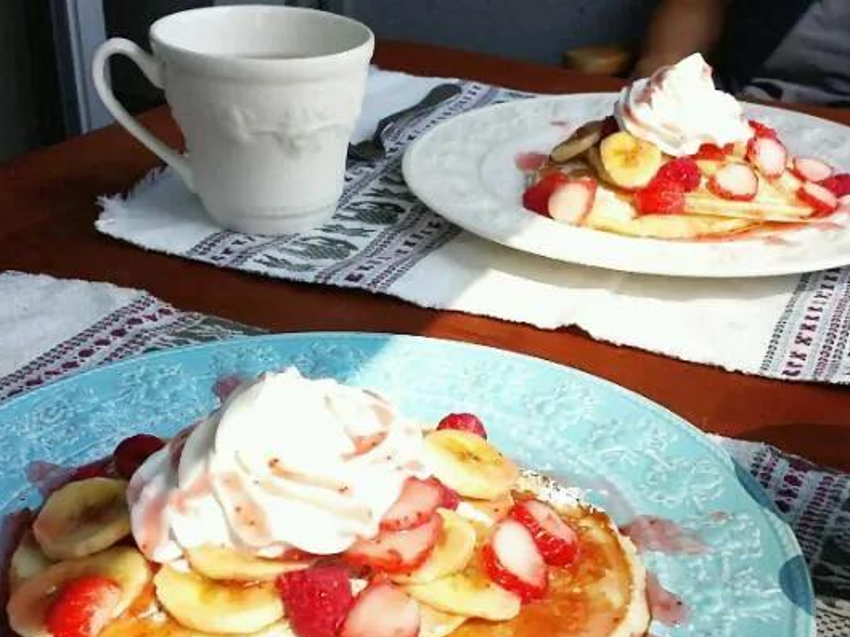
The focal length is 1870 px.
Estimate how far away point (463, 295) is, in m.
0.747
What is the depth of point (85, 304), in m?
0.722
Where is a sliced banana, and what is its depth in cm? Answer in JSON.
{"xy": [66, 573], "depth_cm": 52.8}
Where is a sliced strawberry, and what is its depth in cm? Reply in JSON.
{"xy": [397, 547], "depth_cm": 53.0}
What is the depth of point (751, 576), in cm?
54.0
